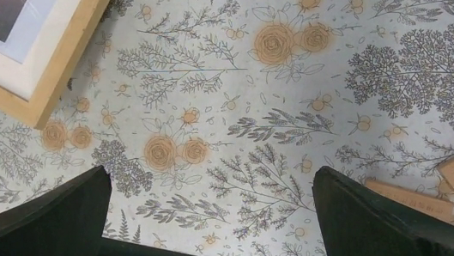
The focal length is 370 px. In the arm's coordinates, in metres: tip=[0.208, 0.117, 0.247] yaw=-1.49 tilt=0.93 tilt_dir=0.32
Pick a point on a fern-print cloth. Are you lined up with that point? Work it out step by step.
Fern-print cloth: pixel (282, 60)
Where the gripper would land if lowered vertically: (283, 152)
Offset right in the picture: about 0.000 m
Offset up in the picture: about 0.094 m
Picture right, in the arm's axes = (cos(yaw), sin(yaw)) = (cos(-1.49), sin(-1.49)) = (0.081, -0.997)
Picture up, in the arm's axes = (-sin(yaw), cos(yaw)) = (0.997, 0.081)
Move = offset right * picture right + offset up * picture up = 0.000 * (0.081, -0.997) + 0.094 * (0.997, 0.081) = (0.094, 0.008) m
Target = tip + move = (0.208, 0.117) + (0.094, 0.008) = (0.302, 0.125) m
Distance to move = sqrt(0.094^2 + 0.008^2) = 0.094 m
Lined up (within 0.02 m)? 0.094 >= 0.02, so no
